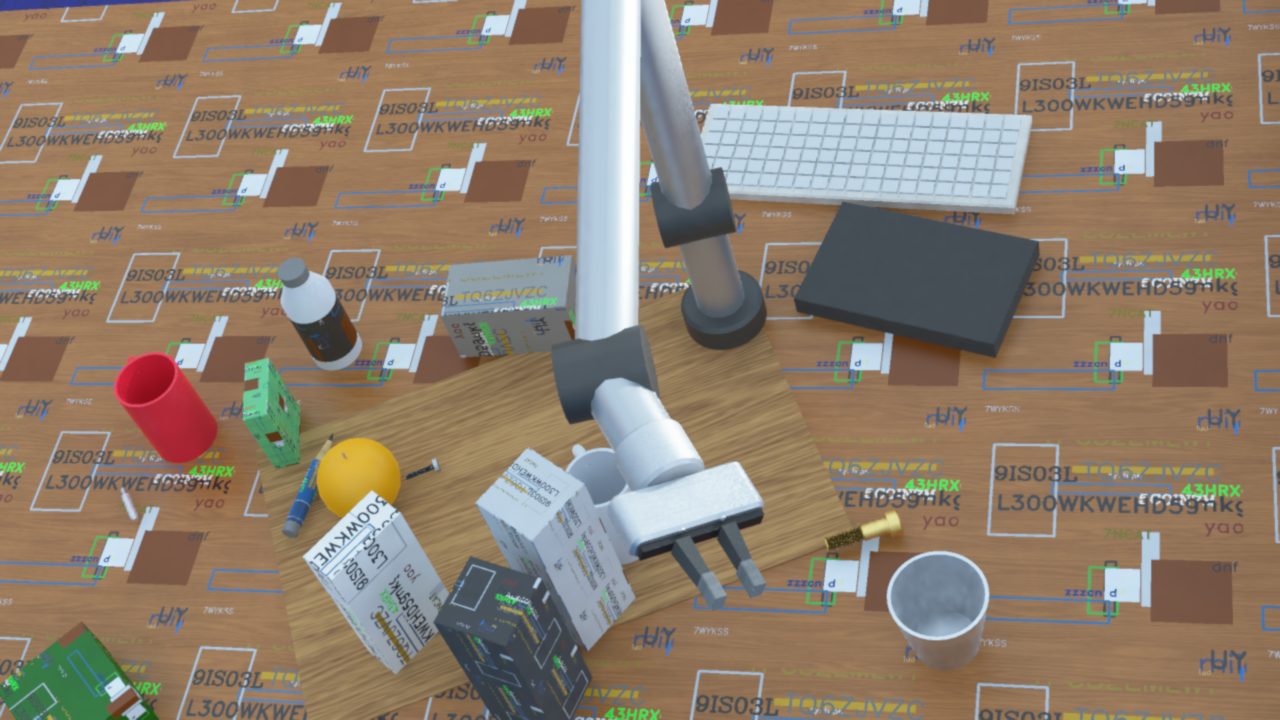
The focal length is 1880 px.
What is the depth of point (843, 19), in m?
2.17
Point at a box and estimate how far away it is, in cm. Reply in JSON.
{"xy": [513, 644], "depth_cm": 156.2}
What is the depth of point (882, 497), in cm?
177.3
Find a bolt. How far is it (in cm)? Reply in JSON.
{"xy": [868, 531], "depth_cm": 172.9}
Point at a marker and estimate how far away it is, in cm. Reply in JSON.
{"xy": [305, 495], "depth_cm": 190.3}
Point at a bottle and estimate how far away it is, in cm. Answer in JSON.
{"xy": [318, 316], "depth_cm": 195.1}
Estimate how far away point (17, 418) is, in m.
2.08
